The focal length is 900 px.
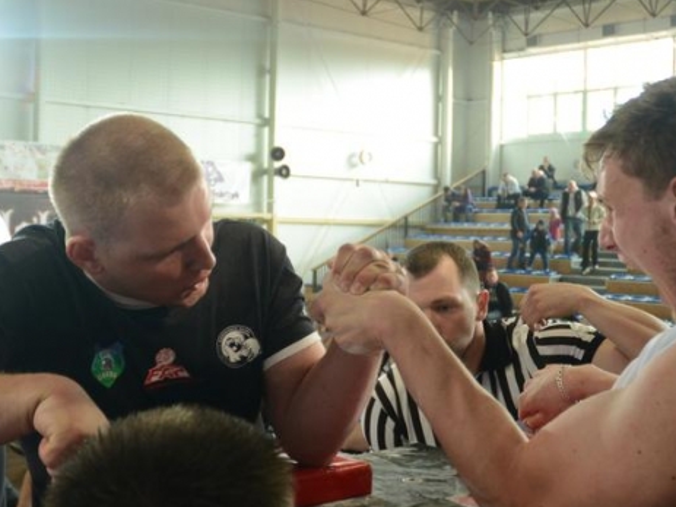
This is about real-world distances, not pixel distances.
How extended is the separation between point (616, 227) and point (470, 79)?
932 inches

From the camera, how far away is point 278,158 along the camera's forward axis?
20270 millimetres

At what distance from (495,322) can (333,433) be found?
188cm

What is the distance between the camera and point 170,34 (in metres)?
19.2

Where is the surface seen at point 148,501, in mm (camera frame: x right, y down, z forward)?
(-187, 247, 916)

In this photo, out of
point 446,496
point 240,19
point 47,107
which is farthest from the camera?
point 240,19

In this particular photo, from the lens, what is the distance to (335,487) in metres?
1.66

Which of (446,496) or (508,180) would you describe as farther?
(508,180)

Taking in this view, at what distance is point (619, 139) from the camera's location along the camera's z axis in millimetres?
1490

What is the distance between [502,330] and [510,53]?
851 inches

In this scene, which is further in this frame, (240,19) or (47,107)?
(240,19)

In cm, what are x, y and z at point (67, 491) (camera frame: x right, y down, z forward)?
(-28, 25, 96)

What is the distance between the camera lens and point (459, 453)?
131cm

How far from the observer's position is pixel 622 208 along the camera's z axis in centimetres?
149

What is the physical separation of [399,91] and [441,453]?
71.3ft

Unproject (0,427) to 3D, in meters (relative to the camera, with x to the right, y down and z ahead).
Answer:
(-0.54, 0.28, 1.51)

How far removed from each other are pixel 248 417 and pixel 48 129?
1633 cm

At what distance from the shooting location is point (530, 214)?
20791mm

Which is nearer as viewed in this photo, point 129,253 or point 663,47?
point 129,253

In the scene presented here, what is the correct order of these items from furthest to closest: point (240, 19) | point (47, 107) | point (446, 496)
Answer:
point (240, 19)
point (47, 107)
point (446, 496)

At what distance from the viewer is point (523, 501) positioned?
1.23m

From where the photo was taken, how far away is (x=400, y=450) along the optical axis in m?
2.10

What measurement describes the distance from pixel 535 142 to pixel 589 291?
70.4 ft
